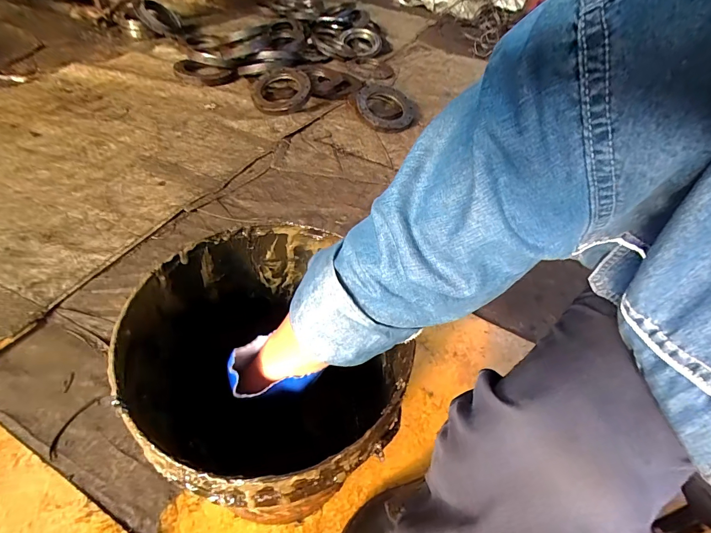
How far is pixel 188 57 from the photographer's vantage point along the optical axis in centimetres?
132.1

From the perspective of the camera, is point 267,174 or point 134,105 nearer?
point 267,174

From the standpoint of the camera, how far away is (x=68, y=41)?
1.641 m

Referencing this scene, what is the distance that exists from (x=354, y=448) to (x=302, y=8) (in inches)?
62.64

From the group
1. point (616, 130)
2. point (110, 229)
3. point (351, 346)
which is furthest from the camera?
point (110, 229)

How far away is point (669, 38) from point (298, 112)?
1.190m

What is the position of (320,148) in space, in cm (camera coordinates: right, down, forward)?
(-10.9, -36.9, 112.8)

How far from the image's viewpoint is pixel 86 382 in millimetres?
664

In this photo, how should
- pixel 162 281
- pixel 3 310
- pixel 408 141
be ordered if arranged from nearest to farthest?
pixel 162 281, pixel 3 310, pixel 408 141

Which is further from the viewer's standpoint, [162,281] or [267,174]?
[267,174]

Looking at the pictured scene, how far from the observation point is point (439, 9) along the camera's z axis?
6.324 ft

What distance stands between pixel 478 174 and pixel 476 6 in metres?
2.476

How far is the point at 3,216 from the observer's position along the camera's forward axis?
0.924m

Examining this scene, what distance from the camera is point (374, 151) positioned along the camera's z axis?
1.168m

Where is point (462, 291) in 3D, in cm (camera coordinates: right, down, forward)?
(6.5, 1.5, 22.1)

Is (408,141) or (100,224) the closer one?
(100,224)

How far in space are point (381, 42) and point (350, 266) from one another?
1571mm

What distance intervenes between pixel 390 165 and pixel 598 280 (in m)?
0.939

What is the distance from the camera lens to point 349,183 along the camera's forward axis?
1.063 meters

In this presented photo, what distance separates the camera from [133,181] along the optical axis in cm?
100.6

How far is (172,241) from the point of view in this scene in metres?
0.888

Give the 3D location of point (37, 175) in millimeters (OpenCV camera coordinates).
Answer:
(-907, -259, 1031)

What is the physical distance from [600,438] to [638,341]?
0.192 feet
